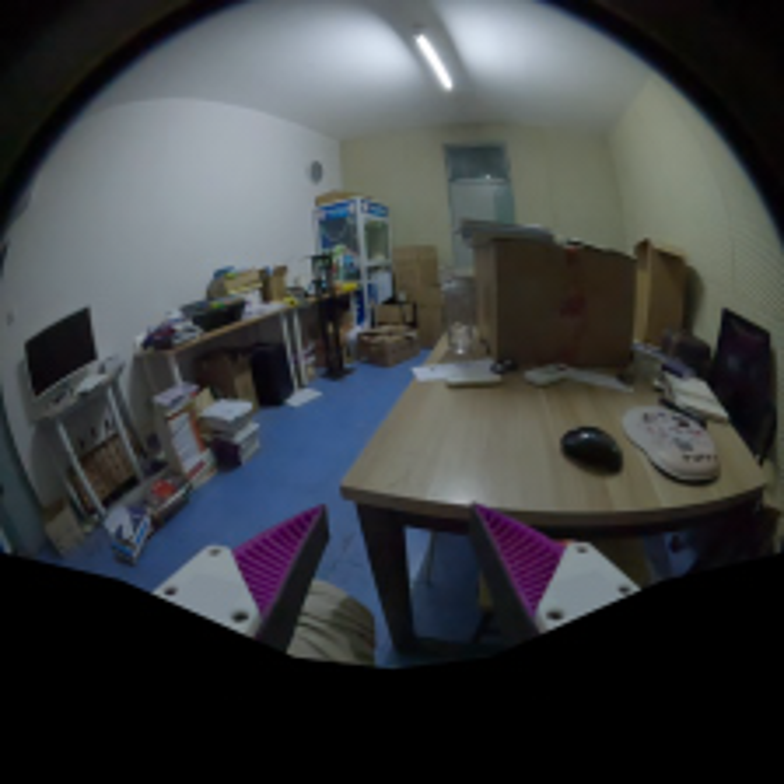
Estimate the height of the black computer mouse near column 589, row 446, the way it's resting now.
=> 3.2cm.
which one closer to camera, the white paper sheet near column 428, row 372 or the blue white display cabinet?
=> The white paper sheet.
